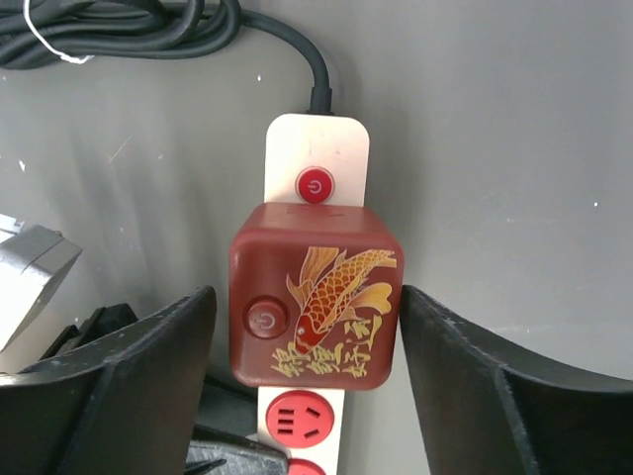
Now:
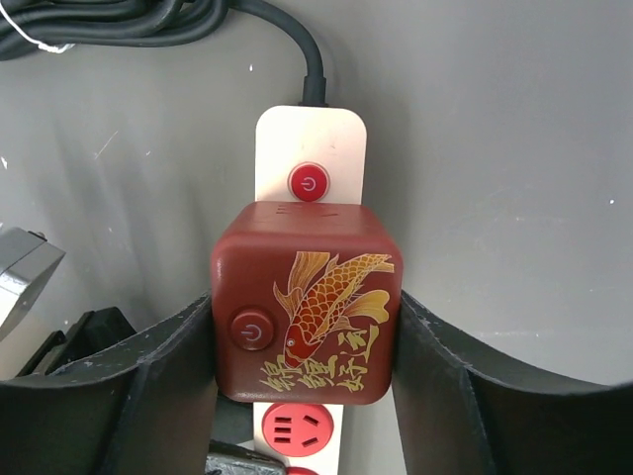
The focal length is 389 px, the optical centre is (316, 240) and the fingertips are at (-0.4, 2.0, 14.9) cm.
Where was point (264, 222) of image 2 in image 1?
[276, 220]
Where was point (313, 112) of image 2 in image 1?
[319, 120]
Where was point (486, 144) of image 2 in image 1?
[481, 149]
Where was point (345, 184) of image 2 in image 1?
[349, 187]
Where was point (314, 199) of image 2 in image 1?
[319, 201]
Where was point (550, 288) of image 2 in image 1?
[543, 285]
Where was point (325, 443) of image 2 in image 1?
[326, 435]
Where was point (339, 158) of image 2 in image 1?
[344, 163]
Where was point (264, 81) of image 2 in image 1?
[273, 91]
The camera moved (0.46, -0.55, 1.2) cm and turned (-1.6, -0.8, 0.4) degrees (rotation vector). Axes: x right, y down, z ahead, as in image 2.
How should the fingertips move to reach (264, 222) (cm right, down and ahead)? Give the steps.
Same point in image 1: (276, 220)
Lens distortion: small
With the camera's turn undone = (276, 220) rotated by (1.6, 0.8, -0.4) degrees = (281, 209)
Parallax in x = 281 − 264 = 17 px
Pixels from centre = 281 − 316 = -35 px
Depth = (focal length × move right − pixels from centre × move ahead) ÷ parallax = (389 × 0.46 − (-35) × 1.2) ÷ 17 = (178.94 − (-42)) ÷ 17 = 220.94 ÷ 17 = 13.0 cm
Right of the camera = (x − centre x) × depth ÷ focal length = (264 − 316) × 13.0 ÷ 389 = -1.7 cm
Down from the camera = (y − centre y) × depth ÷ focal length = (222 − 240) × 13.0 ÷ 389 = -0.6 cm
Offset = (right, down, depth) − fingertips = (-1.7, -0.6, 13.0) − (-0.4, 2.0, 14.9) = (-1.3, -2.6, -1.9) cm
Would the fingertips close on that exact spot? no
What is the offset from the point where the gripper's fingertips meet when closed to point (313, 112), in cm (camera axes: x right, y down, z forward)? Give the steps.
Same point in image 1: (319, 120)
Lens distortion: small
With the camera's turn undone = (319, 120) rotated by (1.6, 0.8, -0.4) degrees = (324, 108)
Parallax in x = 324 − 313 = 11 px
Pixels from centre = 324 − 316 = 8 px
Depth = (focal length × move right − pixels from centre × move ahead) ÷ parallax = (389 × 0.46 − 8 × 1.2) ÷ 11 = (178.94 − 9.6) ÷ 11 = 169.34 ÷ 11 = 15.4 cm
Right of the camera = (x − centre x) × depth ÷ focal length = (313 − 316) × 15.4 ÷ 389 = -0.1 cm
Down from the camera = (y − centre y) × depth ÷ focal length = (112 − 240) × 15.4 ÷ 389 = -5.1 cm
Offset = (right, down, depth) − fingertips = (-0.1, -5.1, 15.4) − (-0.4, 2.0, 14.9) = (0.3, -7.1, 0.5) cm
Would the fingertips close on that exact spot? no
